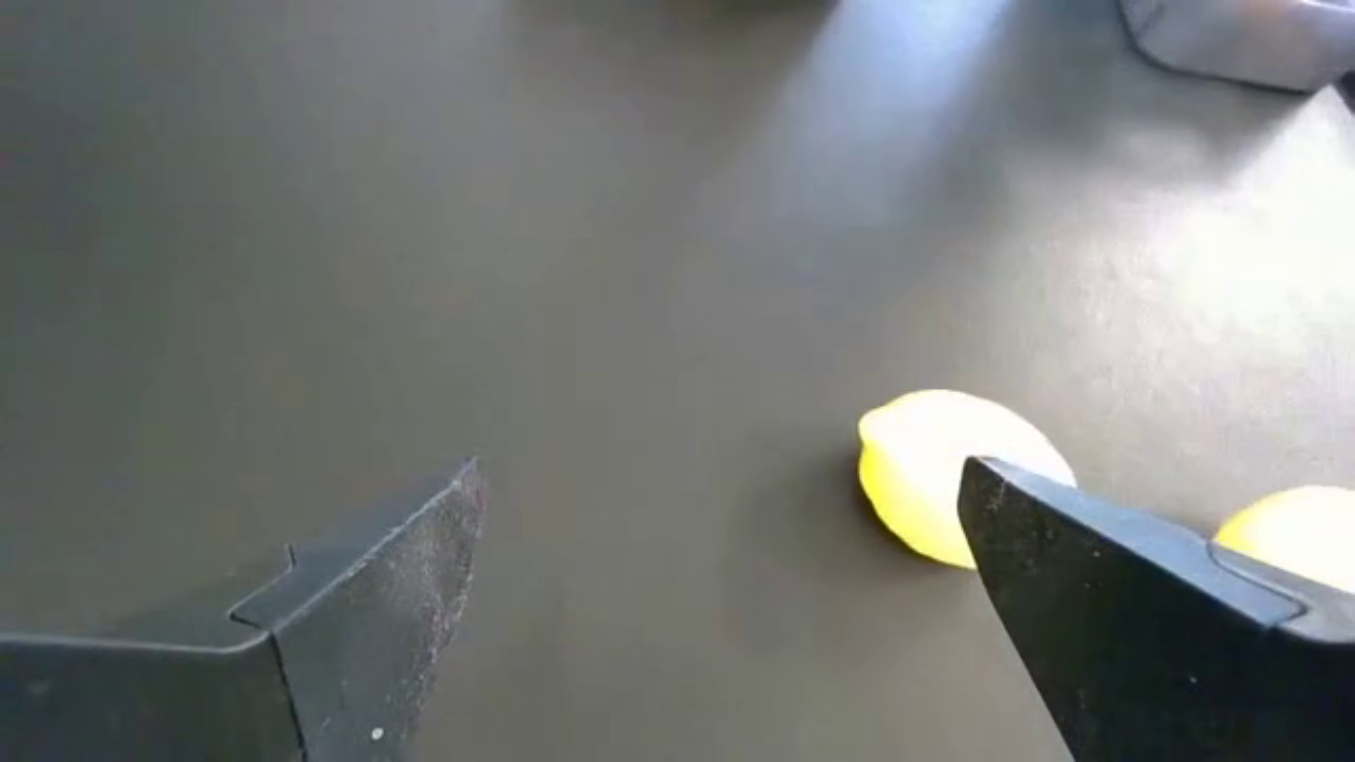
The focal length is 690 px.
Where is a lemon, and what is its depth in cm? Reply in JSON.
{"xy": [938, 426], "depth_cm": 21.2}
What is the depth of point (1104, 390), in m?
0.277
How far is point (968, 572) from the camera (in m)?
0.233
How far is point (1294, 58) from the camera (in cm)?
37.9
